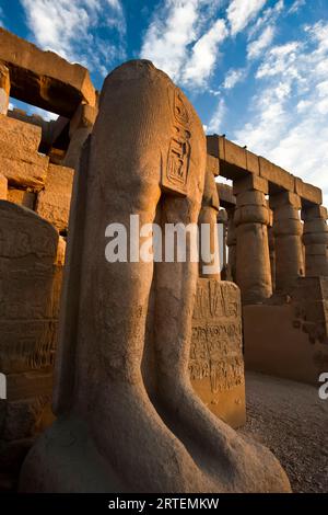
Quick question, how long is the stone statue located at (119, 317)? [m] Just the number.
2.93
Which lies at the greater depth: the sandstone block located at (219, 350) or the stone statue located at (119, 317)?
sandstone block
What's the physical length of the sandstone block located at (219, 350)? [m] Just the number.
1.48
